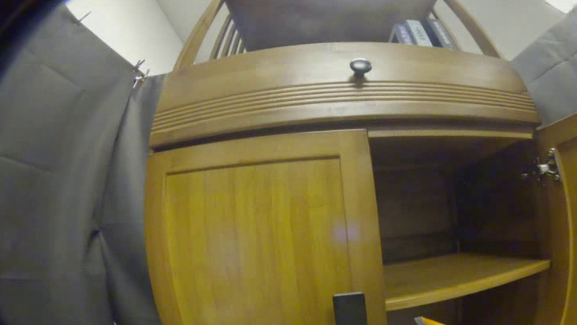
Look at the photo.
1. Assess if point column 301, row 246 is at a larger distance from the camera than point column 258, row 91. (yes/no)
No.
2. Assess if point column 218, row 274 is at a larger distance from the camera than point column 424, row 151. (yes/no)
No.
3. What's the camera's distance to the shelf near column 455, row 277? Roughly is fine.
About 18 centimeters.
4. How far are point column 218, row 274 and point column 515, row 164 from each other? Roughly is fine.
About 32 centimeters.
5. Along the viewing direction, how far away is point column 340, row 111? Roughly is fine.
About 19 centimeters.
